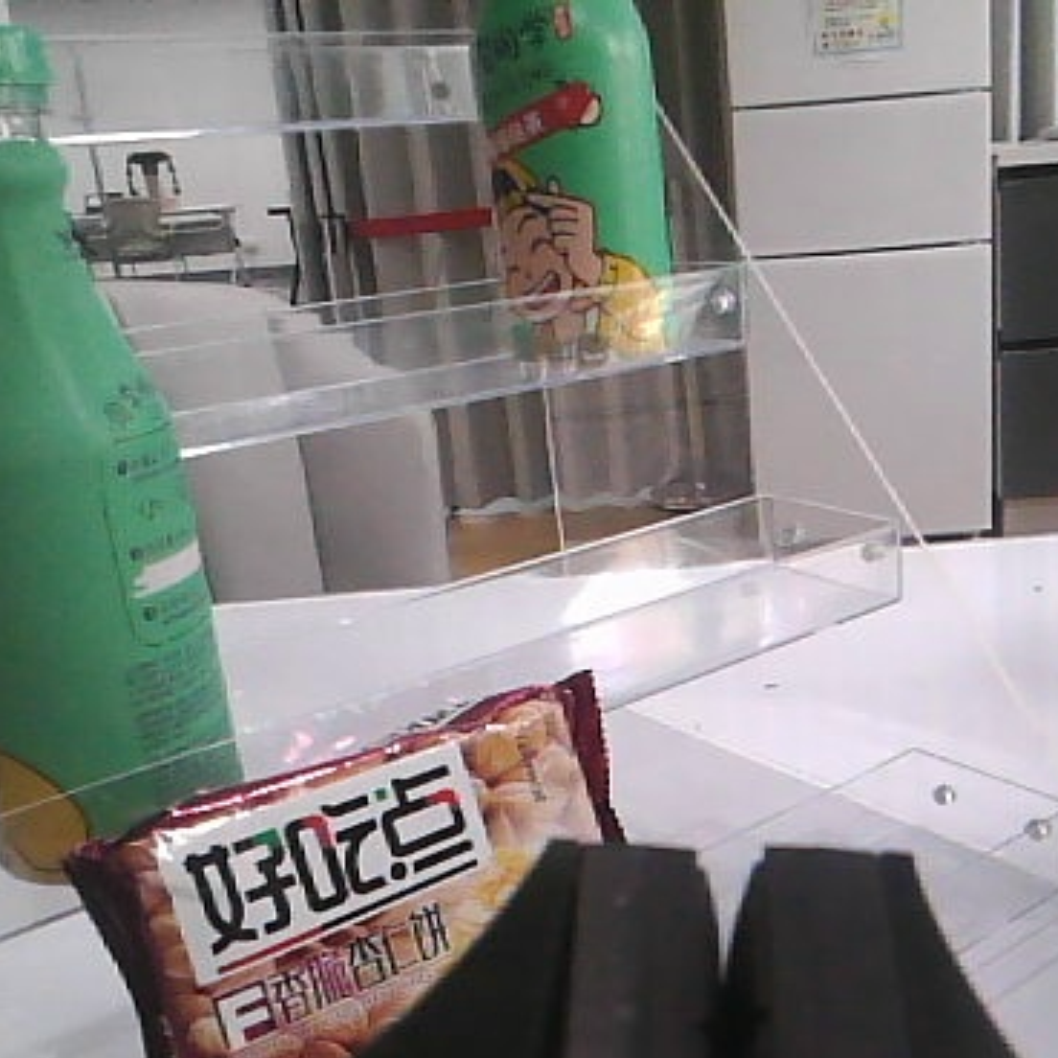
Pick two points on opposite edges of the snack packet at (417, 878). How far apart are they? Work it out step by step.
Physical size ≈ 13.1 cm
Opposite edges: (135, 1004), (608, 794)
Size in pixels = √((608 − 135)² + (1004 − 794)²) = 518 px
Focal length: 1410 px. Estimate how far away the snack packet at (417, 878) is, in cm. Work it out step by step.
Depth = focal length × physical size ÷ size in pixels = 1410 × 13.1 ÷ 518 = 35.7 cm
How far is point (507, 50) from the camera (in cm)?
49.2
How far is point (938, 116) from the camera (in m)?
3.32
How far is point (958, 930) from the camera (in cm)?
49.8
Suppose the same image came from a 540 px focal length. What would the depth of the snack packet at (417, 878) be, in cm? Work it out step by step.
Depth = focal length × physical size ÷ size in pixels = 540 × 13.1 ÷ 518 = 13.7 cm
